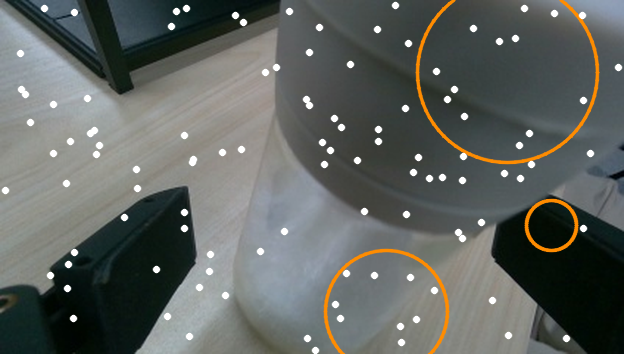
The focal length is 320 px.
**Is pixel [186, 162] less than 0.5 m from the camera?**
yes

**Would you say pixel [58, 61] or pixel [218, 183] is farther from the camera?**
pixel [58, 61]

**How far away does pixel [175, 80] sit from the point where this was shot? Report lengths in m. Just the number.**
0.275

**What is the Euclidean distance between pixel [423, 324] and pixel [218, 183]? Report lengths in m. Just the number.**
0.155

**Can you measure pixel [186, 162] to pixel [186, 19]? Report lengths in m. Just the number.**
0.162

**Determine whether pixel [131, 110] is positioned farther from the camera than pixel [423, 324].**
yes

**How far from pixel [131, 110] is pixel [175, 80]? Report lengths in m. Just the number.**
0.048

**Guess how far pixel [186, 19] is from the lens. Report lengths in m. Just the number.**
0.302

